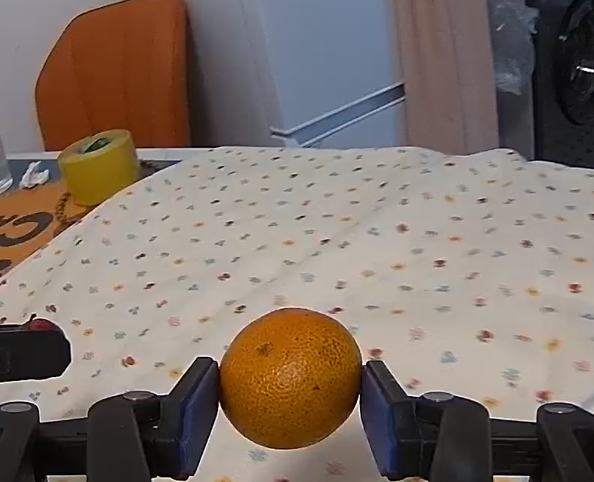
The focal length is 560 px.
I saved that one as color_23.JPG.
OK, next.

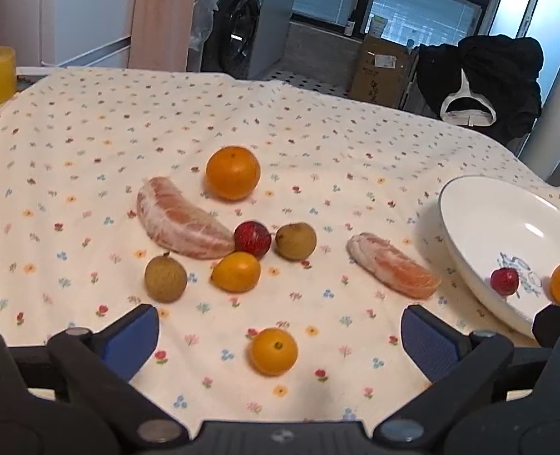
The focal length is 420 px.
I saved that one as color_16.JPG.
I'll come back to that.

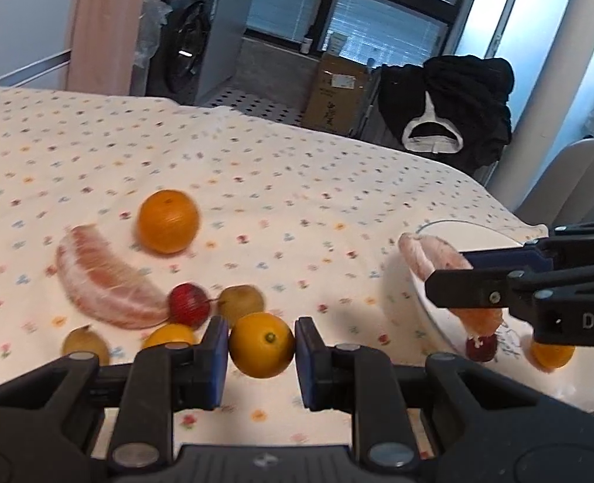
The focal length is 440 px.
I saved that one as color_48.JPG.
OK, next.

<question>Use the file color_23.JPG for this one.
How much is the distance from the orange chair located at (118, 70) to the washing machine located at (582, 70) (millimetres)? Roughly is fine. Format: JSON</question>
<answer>{"answer_mm": 1403}</answer>
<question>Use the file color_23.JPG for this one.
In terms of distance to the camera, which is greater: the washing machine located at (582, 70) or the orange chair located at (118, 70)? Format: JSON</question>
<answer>{"answer": "washing machine"}</answer>
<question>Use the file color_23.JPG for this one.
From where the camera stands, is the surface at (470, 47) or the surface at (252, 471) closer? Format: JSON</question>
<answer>{"answer": "surface at (252, 471)"}</answer>
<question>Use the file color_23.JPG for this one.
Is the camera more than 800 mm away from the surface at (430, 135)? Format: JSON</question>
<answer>{"answer": true}</answer>
